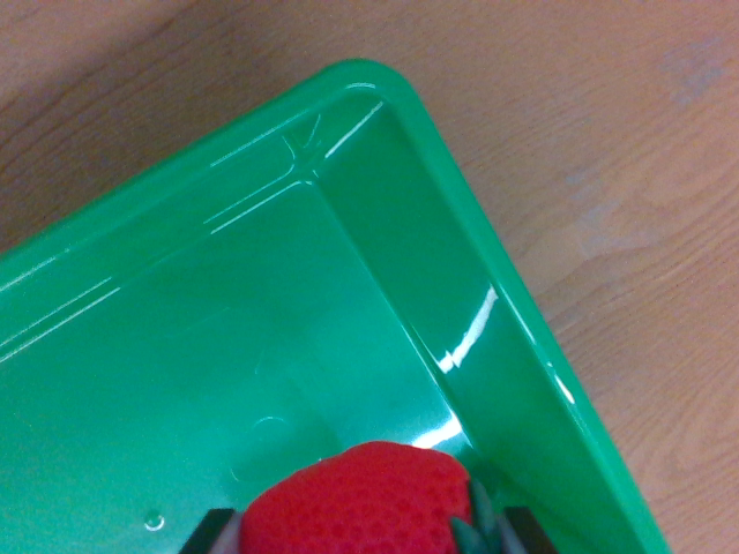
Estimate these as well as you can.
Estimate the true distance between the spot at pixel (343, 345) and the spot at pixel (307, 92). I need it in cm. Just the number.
12.3
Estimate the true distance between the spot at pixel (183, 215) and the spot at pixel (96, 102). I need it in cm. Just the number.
5.8
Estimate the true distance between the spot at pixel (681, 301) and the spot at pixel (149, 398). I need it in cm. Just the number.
22.9
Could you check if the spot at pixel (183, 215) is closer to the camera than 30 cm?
Yes
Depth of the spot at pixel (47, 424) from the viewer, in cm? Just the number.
25.2
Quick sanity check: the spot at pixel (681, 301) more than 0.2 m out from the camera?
Yes
